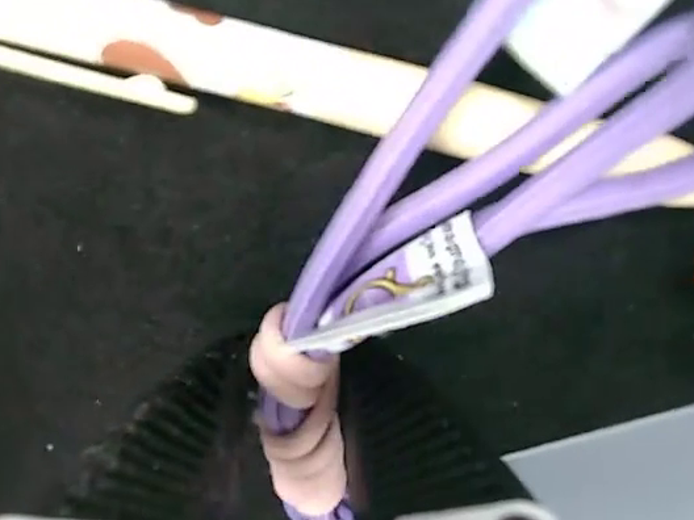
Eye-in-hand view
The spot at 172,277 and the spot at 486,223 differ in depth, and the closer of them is the spot at 486,223.
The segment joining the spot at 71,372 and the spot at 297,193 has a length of 0.065 metres.
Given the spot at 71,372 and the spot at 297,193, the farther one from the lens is the spot at 71,372.
